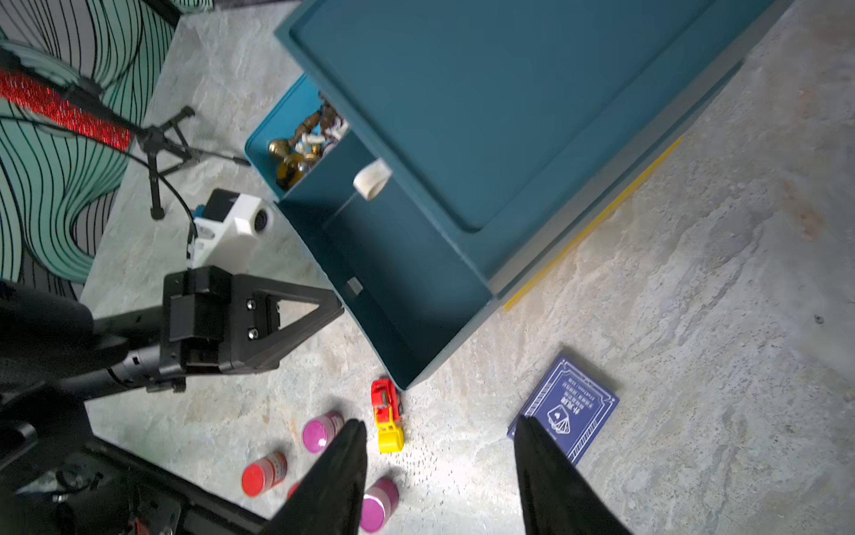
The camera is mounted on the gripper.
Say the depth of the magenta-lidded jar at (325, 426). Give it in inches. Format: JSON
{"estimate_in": 13}
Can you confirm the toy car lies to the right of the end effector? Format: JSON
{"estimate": false}
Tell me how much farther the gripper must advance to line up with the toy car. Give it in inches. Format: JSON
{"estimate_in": 7}
